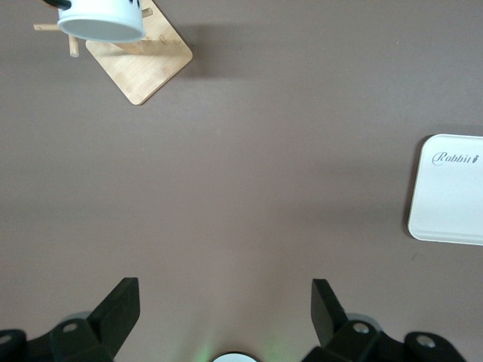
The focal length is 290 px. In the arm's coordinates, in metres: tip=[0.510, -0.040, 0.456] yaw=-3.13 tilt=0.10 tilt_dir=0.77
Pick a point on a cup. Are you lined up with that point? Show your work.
Cup: pixel (102, 18)
Where the gripper would land: (254, 179)
Offset right in the image ≈ -0.149 m
Offset up in the image ≈ 0.216 m
Image right, in the arm's axes = (cos(yaw), sin(yaw)) = (cos(-3.13), sin(-3.13)) = (-1.000, -0.012)
Image up, in the arm's axes = (-sin(yaw), cos(yaw)) = (0.012, -1.000)
Move = offset right × image right + offset up × image up = -0.149 × (-1.000, -0.012) + 0.216 × (0.012, -1.000) = (0.152, -0.214) m
New position = tip + move = (0.510, -0.040) + (0.152, -0.214) = (0.662, -0.254) m
Distance to move = √(0.152² + (-0.214)²) = 0.262 m
Lined up (within 0.02 m)? 0.262 ≥ 0.02, so no
